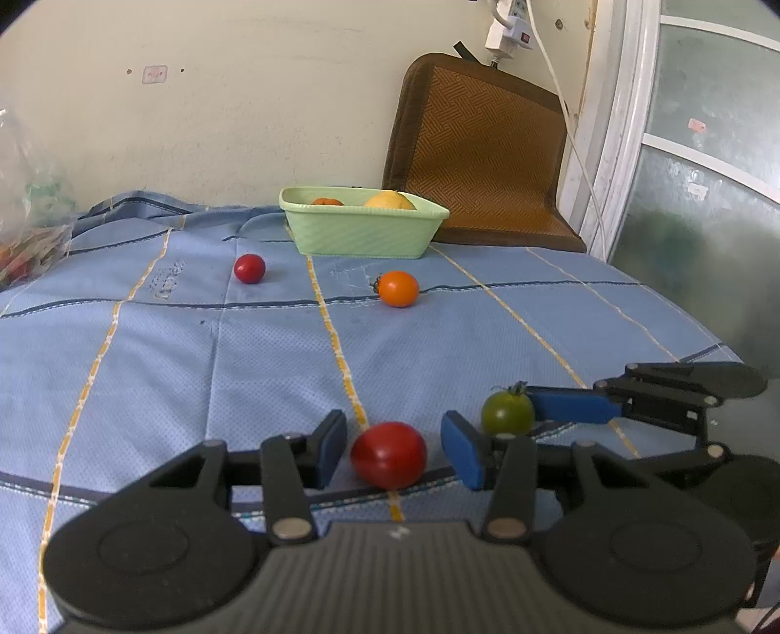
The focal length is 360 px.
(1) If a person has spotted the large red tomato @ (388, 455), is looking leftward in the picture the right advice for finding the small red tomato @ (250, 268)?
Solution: Yes
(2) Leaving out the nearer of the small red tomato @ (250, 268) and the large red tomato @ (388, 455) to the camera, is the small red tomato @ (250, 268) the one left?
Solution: Yes
